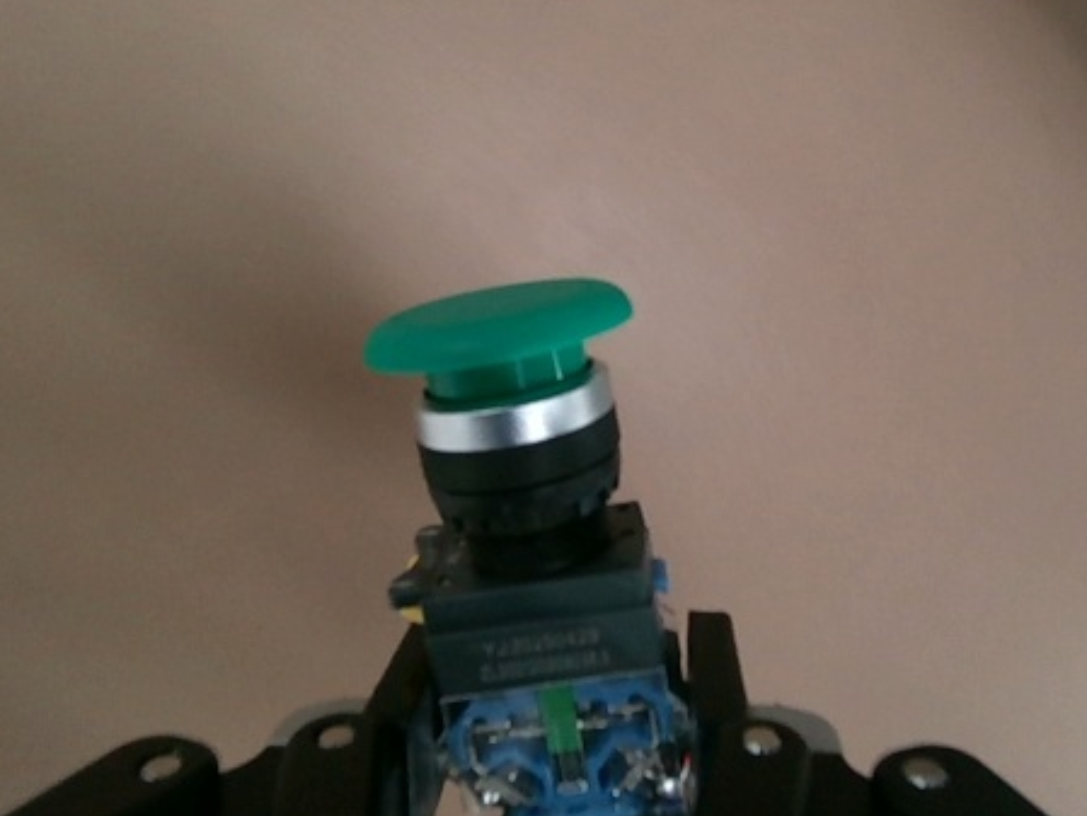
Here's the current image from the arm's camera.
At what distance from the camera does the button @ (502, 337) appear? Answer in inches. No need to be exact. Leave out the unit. 5
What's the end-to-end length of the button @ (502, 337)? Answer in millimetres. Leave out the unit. 35
